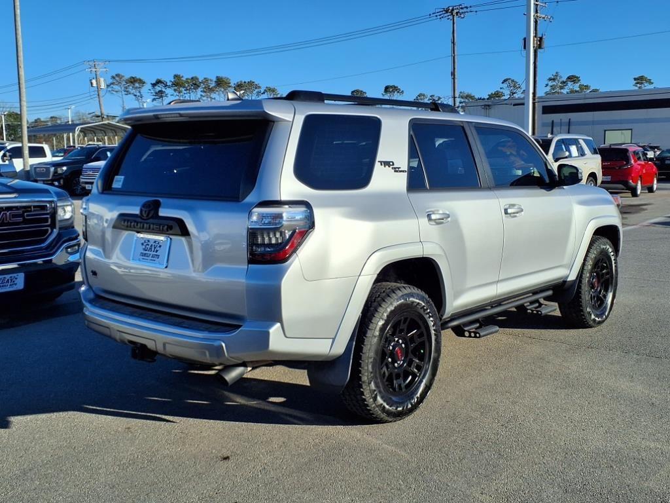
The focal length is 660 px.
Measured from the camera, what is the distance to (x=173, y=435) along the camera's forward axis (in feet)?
12.8

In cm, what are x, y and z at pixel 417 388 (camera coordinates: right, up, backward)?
(52, -86, -417)

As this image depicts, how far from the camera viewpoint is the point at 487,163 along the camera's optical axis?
4.97 metres

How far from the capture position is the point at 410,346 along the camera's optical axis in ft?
13.6

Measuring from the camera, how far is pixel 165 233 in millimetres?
3654

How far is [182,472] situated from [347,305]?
1230mm

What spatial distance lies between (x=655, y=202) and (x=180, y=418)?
2030 centimetres

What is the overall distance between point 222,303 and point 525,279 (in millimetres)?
2689

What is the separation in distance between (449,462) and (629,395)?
1673 mm

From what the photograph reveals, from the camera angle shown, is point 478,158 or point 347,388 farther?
point 478,158

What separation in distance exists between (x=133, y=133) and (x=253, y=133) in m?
1.14

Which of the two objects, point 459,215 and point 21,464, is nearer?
point 21,464

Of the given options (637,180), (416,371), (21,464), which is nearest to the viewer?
(21,464)

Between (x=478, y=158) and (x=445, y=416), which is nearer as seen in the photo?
(x=445, y=416)

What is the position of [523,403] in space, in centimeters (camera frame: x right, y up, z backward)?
(123, -100, -432)

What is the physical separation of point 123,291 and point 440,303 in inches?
80.9

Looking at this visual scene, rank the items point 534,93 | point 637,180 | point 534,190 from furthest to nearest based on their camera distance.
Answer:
point 534,93 > point 637,180 > point 534,190

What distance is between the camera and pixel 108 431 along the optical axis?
396 centimetres

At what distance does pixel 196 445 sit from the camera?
3.78 metres

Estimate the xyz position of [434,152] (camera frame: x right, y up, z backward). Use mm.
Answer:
(680, 680, -4520)

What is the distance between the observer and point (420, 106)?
4.86 meters

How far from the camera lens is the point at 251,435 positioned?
3.90m

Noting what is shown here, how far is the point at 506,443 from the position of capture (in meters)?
3.74
